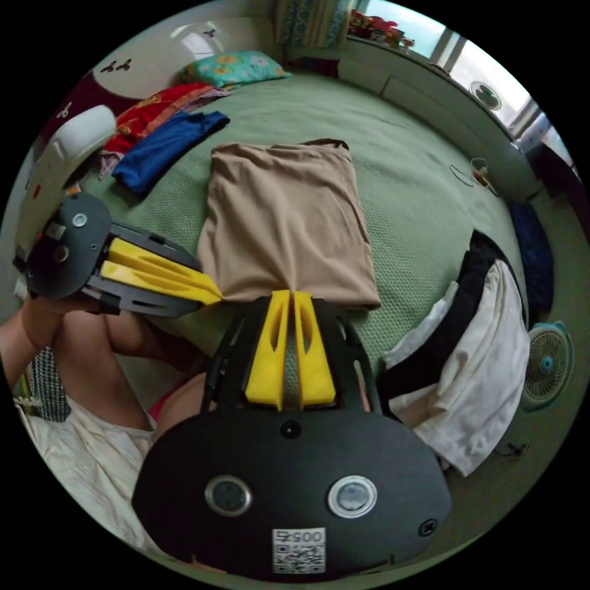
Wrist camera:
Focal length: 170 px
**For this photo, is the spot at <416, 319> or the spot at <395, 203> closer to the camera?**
The spot at <416, 319>.

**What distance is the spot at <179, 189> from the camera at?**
Around 27.1 cm.

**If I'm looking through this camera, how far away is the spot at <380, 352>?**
Around 23.5 cm.

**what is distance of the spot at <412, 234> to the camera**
Around 28.2 cm.

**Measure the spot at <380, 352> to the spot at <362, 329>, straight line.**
Around 4.6 cm.

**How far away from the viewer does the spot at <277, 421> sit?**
Around 4.7 cm.

